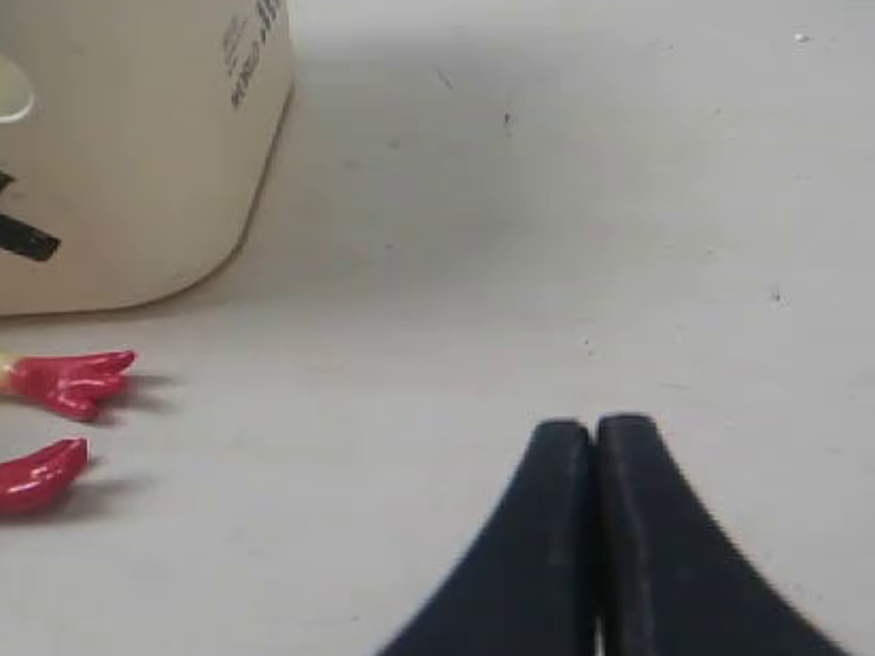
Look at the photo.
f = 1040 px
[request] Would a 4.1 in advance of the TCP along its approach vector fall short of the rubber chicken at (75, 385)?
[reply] yes
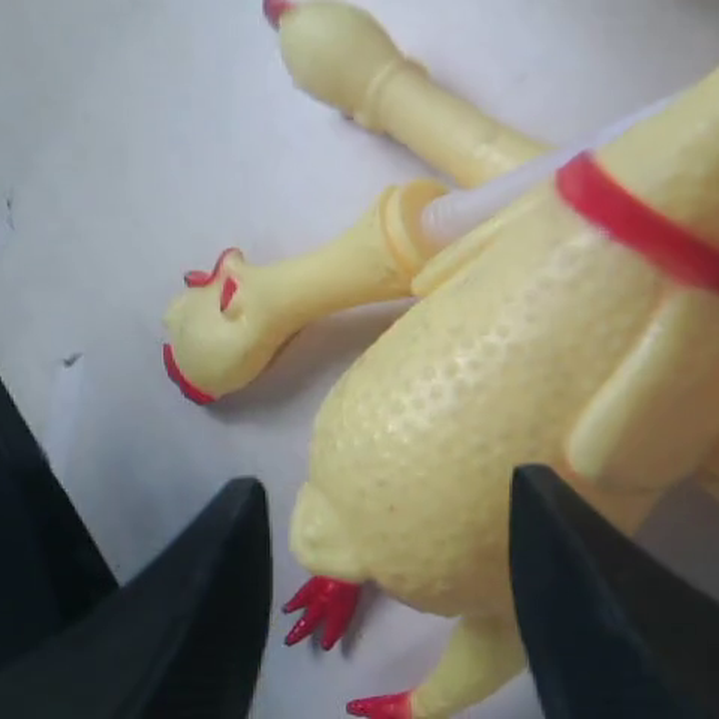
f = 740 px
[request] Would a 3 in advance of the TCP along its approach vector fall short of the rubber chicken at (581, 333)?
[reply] no
